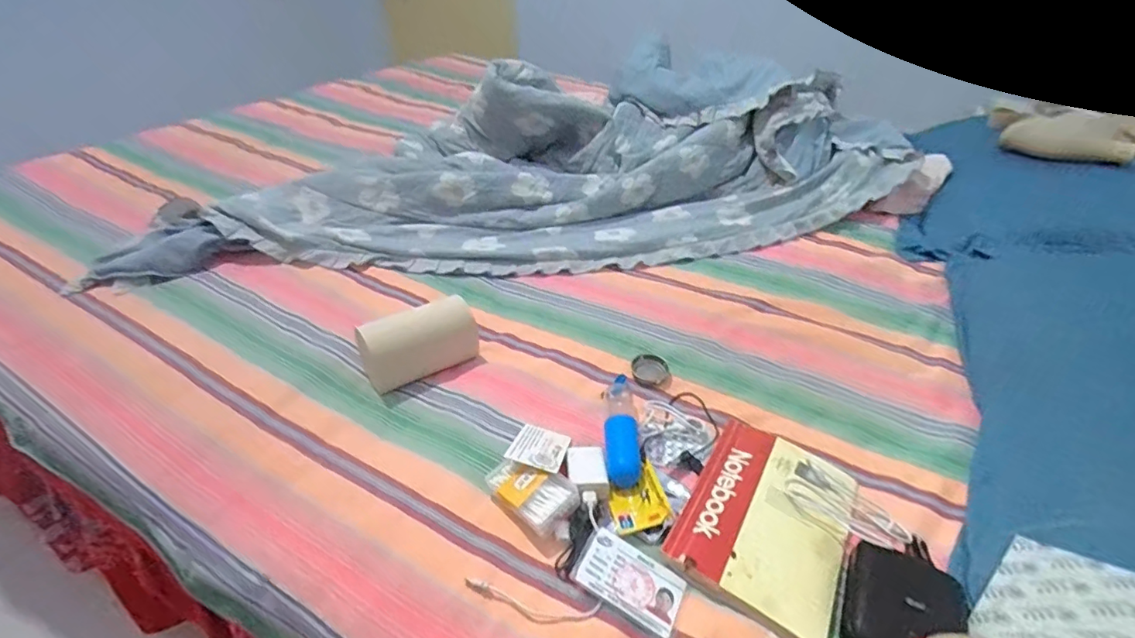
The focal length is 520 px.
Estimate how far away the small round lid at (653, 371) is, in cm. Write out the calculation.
Opposite edges: (631, 374), (671, 374)
Physical size ≈ 5.0 cm
Size in the image = 671 - 631 = 40 px
Depth = focal length * physical size / size in the image = 520 * 5.0 / 40 = 65.0 cm
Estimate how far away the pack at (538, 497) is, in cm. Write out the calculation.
Opposite edges: (501, 462), (566, 519)
Physical size ≈ 8.3 cm
Size in the image = sqrt((566 - 501)^2 + (519 - 462)^2) = 86 px
Depth = focal length * physical size / size in the image = 520 * 8.3 / 86 = 50.2 cm
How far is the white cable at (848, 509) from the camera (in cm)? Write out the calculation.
Opposite edges: (793, 475), (911, 542)
Physical size ≈ 13.2 cm
Size in the image = sqrt((911 - 793)^2 + (542 - 475)^2) = 136 px
Depth = focal length * physical size / size in the image = 520 * 13.2 / 136 = 50.5 cm
